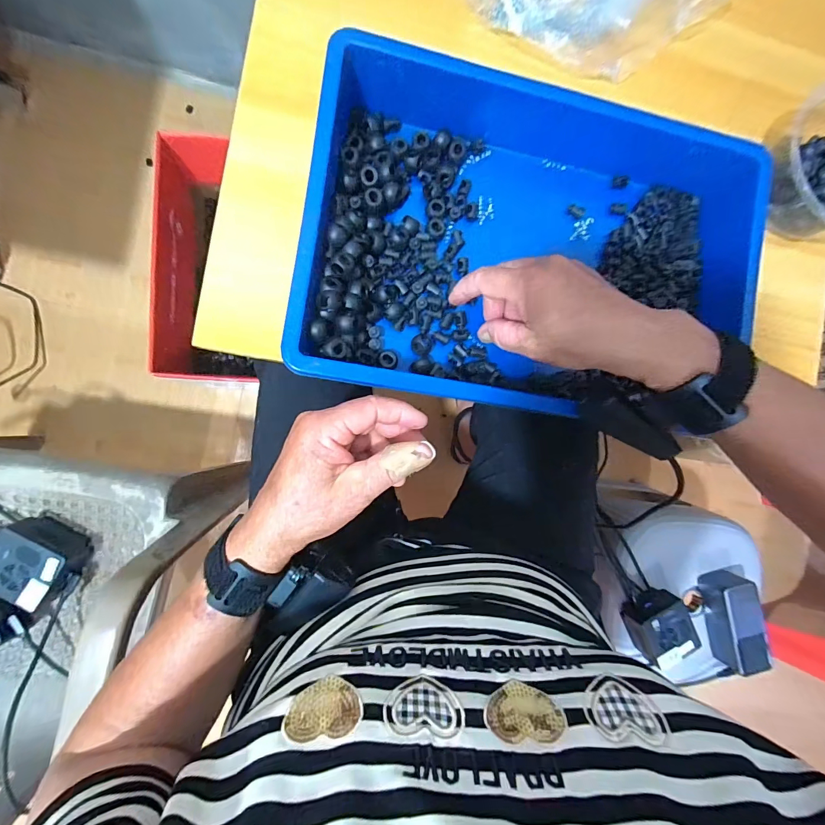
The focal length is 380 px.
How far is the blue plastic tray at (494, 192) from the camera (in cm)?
32.3
